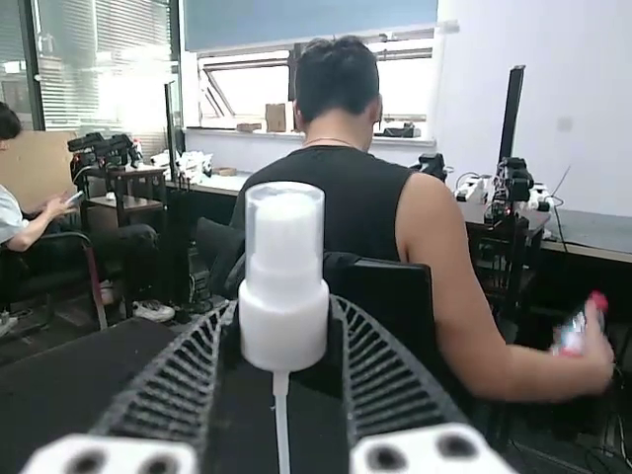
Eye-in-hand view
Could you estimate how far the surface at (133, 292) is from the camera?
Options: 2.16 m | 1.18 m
2.16 m
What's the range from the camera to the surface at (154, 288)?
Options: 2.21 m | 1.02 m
2.21 m
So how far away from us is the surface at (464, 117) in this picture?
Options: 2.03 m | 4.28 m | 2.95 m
2.03 m
